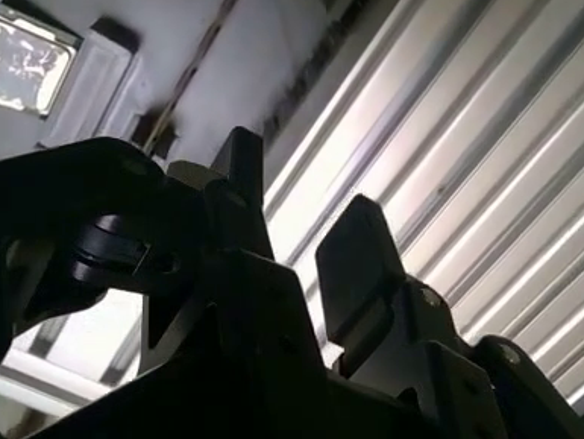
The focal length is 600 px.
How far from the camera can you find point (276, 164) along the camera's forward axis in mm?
247

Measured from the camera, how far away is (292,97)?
0.759 ft

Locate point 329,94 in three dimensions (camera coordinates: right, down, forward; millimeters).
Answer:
(15, -48, 233)

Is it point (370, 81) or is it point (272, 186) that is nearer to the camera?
point (370, 81)

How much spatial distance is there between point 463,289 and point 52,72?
205mm

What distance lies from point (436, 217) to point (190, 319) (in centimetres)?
19.4

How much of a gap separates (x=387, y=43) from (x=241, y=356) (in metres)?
0.180

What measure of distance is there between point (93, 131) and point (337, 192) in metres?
0.104

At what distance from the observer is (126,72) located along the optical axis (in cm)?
22.3

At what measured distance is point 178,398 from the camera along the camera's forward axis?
0.075 m

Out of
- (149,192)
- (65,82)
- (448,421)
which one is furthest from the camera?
(65,82)

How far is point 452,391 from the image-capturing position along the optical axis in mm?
88

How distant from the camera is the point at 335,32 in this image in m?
0.218

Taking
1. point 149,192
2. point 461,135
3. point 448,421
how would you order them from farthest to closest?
point 461,135
point 149,192
point 448,421

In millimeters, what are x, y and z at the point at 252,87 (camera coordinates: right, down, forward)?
(-15, -51, 229)

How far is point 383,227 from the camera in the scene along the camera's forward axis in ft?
0.449

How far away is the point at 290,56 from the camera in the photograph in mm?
223

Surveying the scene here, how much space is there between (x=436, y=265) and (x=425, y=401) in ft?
0.655

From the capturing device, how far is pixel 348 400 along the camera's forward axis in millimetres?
81

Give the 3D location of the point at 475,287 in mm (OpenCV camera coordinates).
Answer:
(88, 33, 290)

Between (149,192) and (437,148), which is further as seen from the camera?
(437,148)

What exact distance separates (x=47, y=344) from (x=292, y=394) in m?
0.263

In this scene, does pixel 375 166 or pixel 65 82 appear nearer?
pixel 65 82
